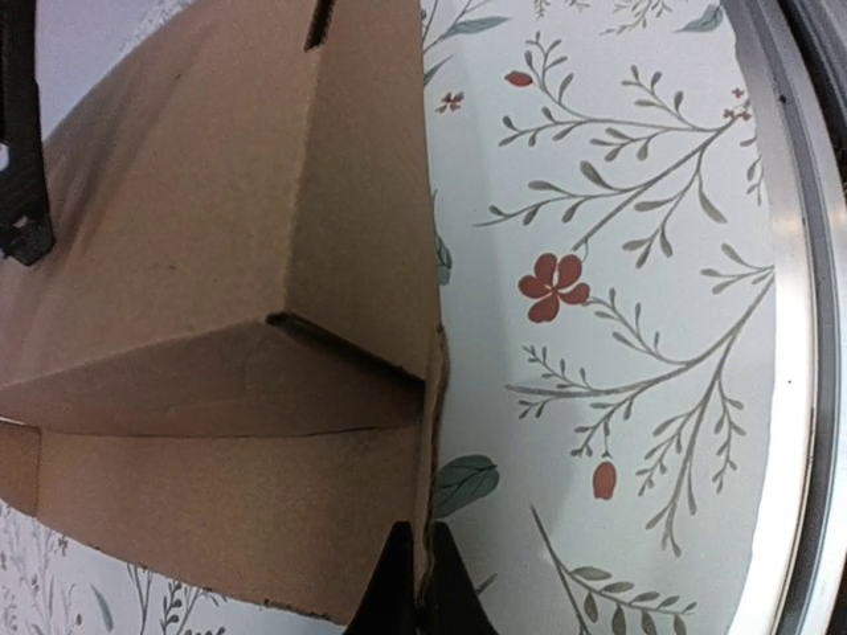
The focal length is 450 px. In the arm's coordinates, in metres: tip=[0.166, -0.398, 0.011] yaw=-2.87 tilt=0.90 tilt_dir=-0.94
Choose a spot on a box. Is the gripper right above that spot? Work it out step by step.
Box: pixel (225, 353)
Where the gripper would land: (421, 543)
Offset right in the image ≈ -0.020 m
Offset up in the image ≈ 0.035 m
Image right, in the arm's axes = (cos(yaw), sin(yaw)) = (cos(-2.87), sin(-2.87)) = (-0.963, -0.268)
Image up, in the arm's axes = (-sin(yaw), cos(yaw)) = (0.268, -0.963)
Move = offset right · image right + offset up · image up = -0.020 · (-0.963, -0.268) + 0.035 · (0.268, -0.963) = (0.029, -0.028) m
New position = tip + move = (0.166, -0.398) + (0.029, -0.028) = (0.195, -0.426) m
Length of the move = √(0.029² + (-0.028)²) = 0.040 m
Lined up (within 0.02 m)? 0.040 ≥ 0.02, so no
